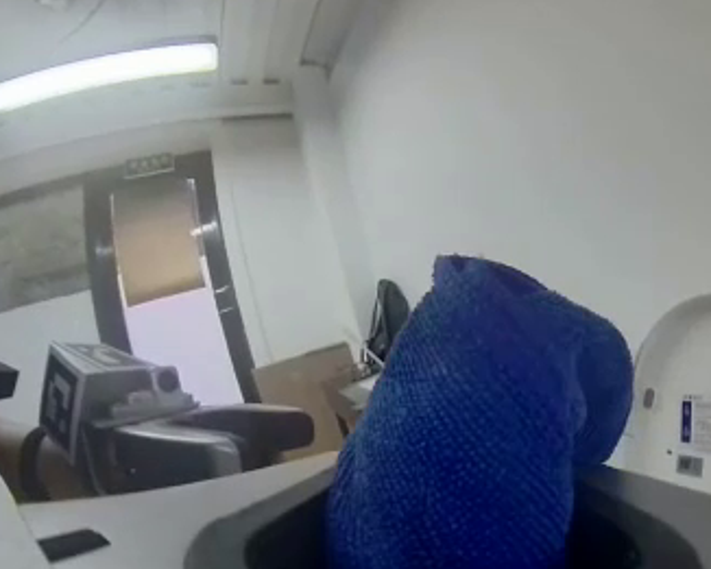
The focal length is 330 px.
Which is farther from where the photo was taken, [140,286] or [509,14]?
[140,286]

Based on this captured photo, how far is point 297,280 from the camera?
2104 millimetres

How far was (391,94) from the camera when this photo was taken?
1.268 metres

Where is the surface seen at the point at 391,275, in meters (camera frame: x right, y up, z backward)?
(0.167, 0.041, -1.557)

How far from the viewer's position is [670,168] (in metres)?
0.391

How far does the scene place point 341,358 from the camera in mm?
2052

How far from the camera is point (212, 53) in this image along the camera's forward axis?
1170 millimetres

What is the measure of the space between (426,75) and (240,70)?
1.268m

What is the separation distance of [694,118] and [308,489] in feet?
2.319

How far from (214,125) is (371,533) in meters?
2.362

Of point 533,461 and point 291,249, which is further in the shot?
point 291,249

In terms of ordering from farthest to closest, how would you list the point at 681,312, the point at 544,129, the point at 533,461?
the point at 544,129 → the point at 681,312 → the point at 533,461

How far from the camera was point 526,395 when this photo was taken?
0.059 meters

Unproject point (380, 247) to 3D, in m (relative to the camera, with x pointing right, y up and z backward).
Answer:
(0.115, 0.175, -1.560)

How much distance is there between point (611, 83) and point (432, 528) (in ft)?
2.535

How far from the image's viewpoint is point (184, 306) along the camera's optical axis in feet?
7.382

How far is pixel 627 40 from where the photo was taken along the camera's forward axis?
0.404 meters

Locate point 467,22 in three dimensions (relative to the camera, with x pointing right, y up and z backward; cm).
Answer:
(29.6, 80.2, -79.9)

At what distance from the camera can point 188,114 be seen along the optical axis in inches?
72.70

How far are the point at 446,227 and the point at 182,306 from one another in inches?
76.24

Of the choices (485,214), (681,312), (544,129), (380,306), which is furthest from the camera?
(380,306)

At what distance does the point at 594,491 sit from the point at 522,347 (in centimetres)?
4.1

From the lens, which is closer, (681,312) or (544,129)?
(681,312)
